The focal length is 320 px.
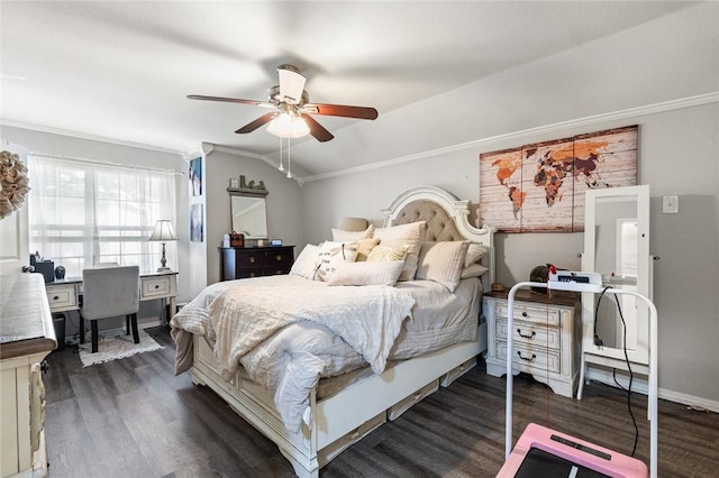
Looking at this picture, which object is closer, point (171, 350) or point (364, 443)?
point (364, 443)

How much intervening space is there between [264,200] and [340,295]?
10.8 feet

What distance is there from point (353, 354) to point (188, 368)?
171 centimetres

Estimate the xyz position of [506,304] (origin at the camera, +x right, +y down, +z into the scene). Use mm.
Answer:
(1223, 548, 2670)

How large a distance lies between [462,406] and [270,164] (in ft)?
13.4

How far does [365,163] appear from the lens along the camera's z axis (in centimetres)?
433

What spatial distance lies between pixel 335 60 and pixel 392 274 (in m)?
1.60

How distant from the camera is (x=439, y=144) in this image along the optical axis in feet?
11.6

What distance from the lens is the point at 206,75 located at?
2.43 m

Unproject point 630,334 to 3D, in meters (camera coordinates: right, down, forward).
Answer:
(1.92, 0.68, 2.26)

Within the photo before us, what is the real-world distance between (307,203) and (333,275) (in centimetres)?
283

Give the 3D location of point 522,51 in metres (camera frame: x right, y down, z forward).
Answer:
(1.09, -1.25, 2.13)

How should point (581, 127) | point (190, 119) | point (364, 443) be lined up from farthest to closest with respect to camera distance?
point (190, 119) → point (581, 127) → point (364, 443)

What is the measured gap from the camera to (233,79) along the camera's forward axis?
8.15ft

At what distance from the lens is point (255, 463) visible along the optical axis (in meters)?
1.71

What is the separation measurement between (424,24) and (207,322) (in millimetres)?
2367

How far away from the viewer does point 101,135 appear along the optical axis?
12.6 feet

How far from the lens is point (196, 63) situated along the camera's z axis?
7.42ft

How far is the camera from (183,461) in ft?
5.66

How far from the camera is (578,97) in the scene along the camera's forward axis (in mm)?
2504

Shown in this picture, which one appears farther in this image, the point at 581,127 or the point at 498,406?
the point at 581,127

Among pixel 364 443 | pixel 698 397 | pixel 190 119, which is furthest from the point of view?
pixel 190 119

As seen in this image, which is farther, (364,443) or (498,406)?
(498,406)
